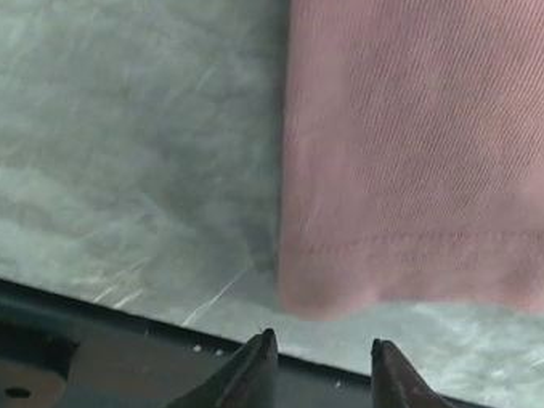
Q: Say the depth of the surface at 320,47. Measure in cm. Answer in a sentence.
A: The camera sees the surface at 320,47 at a depth of 10.2 centimetres.
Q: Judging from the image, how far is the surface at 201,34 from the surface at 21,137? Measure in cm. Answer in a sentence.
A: The straight-line distance between the surface at 201,34 and the surface at 21,137 is 3.9 centimetres.
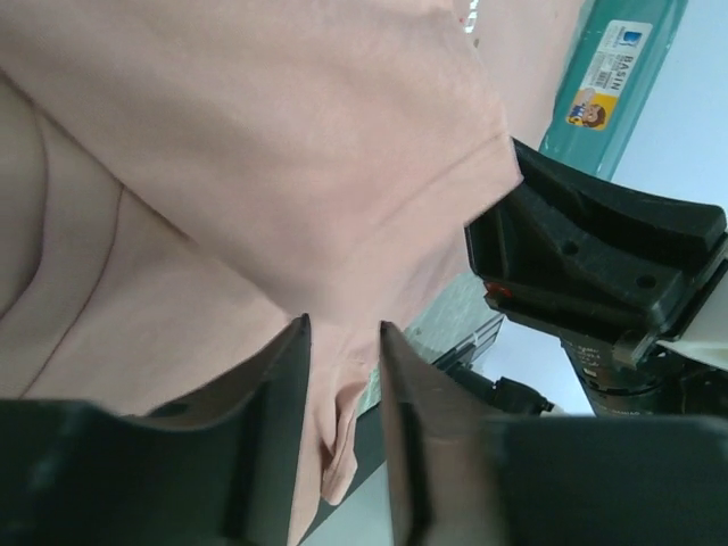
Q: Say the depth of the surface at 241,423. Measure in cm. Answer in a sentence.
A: The camera sees the surface at 241,423 at a depth of 6.6 centimetres.
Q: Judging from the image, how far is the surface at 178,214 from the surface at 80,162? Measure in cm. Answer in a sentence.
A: The straight-line distance between the surface at 178,214 and the surface at 80,162 is 3.5 centimetres.
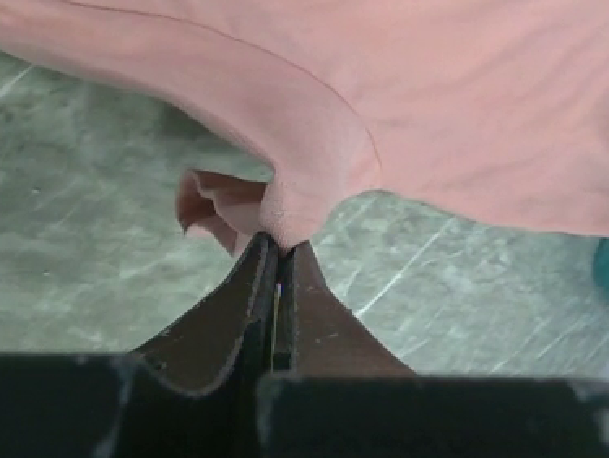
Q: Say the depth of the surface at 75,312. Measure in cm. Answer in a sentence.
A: The camera sees the surface at 75,312 at a depth of 33.2 centimetres.
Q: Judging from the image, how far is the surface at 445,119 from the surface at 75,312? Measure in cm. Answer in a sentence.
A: The straight-line distance between the surface at 445,119 and the surface at 75,312 is 26.3 centimetres.
